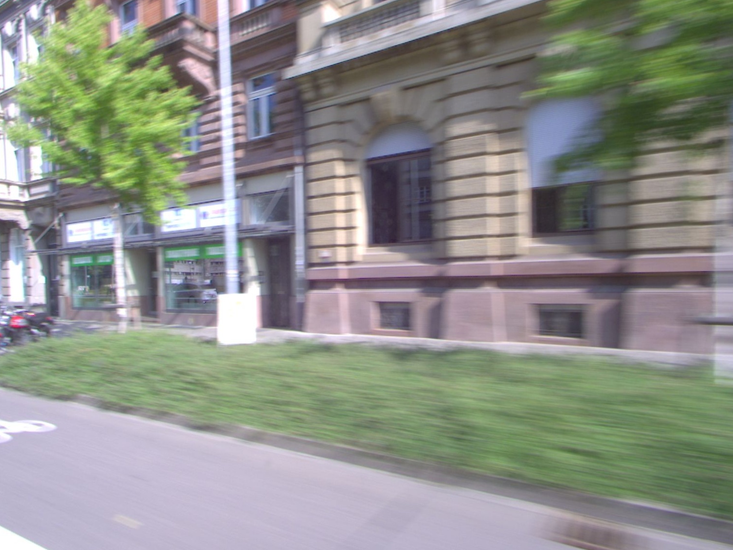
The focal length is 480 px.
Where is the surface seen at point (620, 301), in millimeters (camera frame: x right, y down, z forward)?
(4621, 480, 9013)

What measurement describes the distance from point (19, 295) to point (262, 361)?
20693 millimetres

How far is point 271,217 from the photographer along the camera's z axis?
14586mm

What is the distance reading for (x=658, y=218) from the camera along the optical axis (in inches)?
341

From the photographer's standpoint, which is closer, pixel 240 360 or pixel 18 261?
pixel 240 360

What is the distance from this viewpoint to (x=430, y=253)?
11.1m

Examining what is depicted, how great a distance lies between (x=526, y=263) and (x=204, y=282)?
9.49 meters

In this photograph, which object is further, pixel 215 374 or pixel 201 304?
pixel 201 304

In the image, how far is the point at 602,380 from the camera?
4.66 meters

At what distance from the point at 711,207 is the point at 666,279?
1324mm

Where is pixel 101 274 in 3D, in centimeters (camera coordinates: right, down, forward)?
(-1106, -2, 1946)

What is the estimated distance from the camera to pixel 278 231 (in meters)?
13.1

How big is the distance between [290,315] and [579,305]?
7699 mm

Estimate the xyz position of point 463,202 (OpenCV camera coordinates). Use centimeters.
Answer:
(206, -148, 1036)

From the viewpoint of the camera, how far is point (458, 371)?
549 centimetres

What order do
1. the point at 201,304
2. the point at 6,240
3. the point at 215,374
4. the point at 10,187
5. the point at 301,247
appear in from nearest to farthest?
the point at 215,374 < the point at 301,247 < the point at 201,304 < the point at 10,187 < the point at 6,240

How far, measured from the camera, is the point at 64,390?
652 cm

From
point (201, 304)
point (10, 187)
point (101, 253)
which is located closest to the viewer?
point (201, 304)

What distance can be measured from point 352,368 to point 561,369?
2.28 m

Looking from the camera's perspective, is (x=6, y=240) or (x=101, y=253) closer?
(x=101, y=253)

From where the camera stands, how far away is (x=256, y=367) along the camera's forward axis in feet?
20.1

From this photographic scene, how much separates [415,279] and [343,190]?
2855 millimetres

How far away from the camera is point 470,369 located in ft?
18.5
